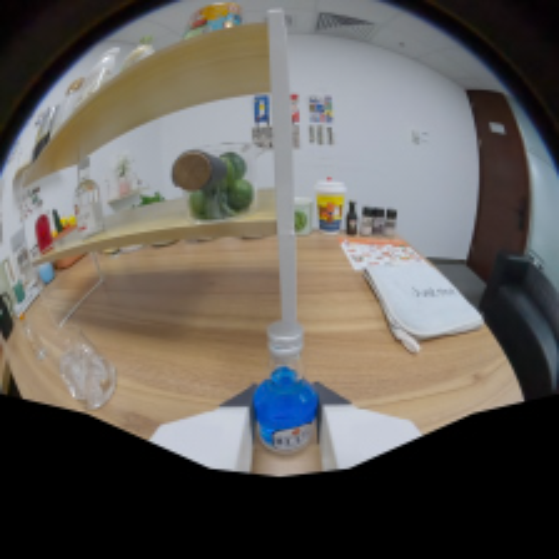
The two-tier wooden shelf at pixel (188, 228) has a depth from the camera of 15 cm.
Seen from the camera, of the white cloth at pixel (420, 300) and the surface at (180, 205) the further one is the white cloth at pixel (420, 300).
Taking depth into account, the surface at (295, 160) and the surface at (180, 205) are 177 cm apart.
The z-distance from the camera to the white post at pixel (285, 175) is 12 cm.
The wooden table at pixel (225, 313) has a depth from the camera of 31 cm.
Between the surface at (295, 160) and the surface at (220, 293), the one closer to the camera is the surface at (220, 293).
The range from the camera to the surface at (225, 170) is 12 cm.
